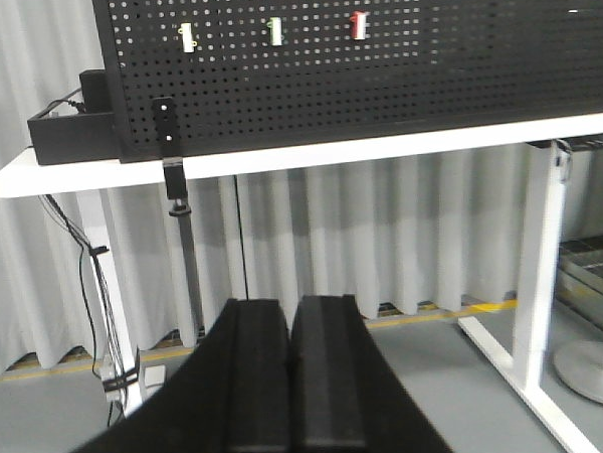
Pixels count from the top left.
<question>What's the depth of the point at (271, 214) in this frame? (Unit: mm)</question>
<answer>About 1555 millimeters.</answer>
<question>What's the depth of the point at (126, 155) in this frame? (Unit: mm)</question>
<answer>About 741 millimeters.</answer>
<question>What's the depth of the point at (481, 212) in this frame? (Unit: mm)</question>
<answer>About 1735 millimeters.</answer>
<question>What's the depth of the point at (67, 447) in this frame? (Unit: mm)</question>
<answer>About 1324 millimeters.</answer>
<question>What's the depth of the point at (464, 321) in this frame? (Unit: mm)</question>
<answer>About 1746 millimeters.</answer>
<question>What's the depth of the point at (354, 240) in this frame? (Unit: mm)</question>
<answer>About 1656 millimeters.</answer>
